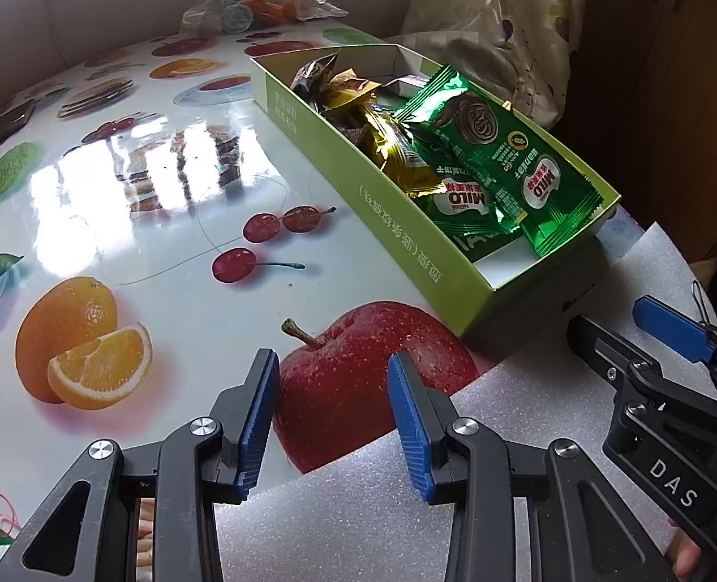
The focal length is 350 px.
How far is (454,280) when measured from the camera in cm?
12.9

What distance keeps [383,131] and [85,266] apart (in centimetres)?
17.3

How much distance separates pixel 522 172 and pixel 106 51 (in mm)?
614

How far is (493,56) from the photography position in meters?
0.516

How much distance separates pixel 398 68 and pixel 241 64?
0.531 ft

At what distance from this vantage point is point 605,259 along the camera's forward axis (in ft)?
0.607

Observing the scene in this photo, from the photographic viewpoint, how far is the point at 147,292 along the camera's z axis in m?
0.135

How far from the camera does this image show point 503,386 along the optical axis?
12.7 cm

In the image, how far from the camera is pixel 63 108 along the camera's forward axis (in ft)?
0.762

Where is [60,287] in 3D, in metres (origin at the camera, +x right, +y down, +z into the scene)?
(-0.147, 0.001, 0.127)

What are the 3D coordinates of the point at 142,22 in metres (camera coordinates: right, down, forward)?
(-0.344, -0.437, 0.355)

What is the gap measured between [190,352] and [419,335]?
93 mm

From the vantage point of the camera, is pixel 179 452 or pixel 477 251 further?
pixel 477 251

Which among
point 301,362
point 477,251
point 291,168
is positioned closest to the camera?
point 301,362

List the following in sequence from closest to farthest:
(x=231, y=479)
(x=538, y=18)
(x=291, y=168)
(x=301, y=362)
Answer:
(x=231, y=479), (x=301, y=362), (x=291, y=168), (x=538, y=18)

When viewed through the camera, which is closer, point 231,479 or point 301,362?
point 231,479

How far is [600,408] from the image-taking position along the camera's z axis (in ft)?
0.412

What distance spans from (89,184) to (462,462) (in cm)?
24.6

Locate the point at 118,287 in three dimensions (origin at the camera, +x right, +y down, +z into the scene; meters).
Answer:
(-0.110, -0.001, 0.134)

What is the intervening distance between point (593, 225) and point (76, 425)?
0.843 feet

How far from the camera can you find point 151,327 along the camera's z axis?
0.414 feet

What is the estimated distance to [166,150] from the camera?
0.636ft

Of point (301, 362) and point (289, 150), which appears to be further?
point (289, 150)
